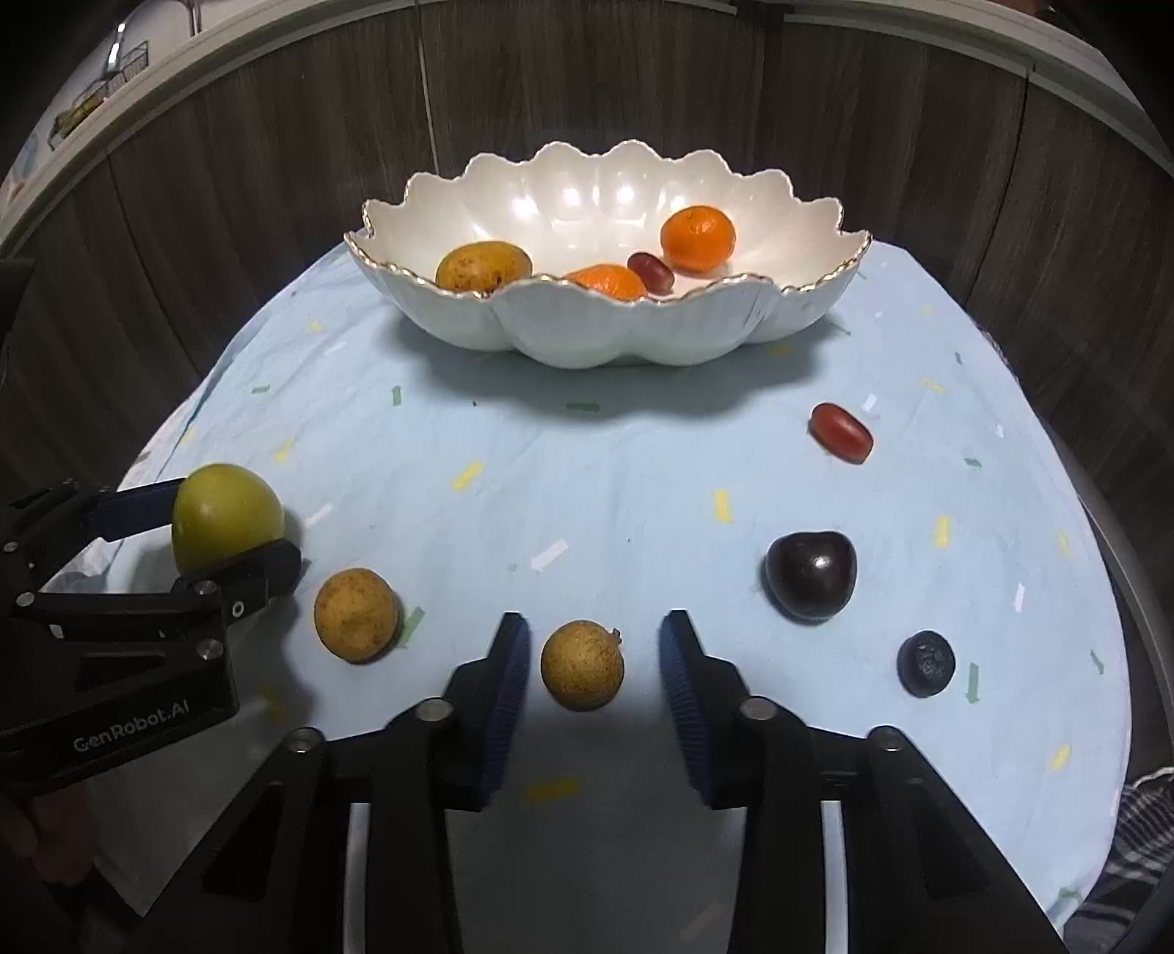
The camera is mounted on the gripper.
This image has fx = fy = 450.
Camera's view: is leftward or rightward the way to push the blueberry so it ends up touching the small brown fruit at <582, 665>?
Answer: Leftward.
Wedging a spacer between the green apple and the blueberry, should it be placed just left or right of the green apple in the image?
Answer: Right.
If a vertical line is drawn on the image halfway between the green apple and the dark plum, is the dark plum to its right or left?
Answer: Right.
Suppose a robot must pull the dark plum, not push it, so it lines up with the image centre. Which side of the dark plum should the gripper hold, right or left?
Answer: Left.
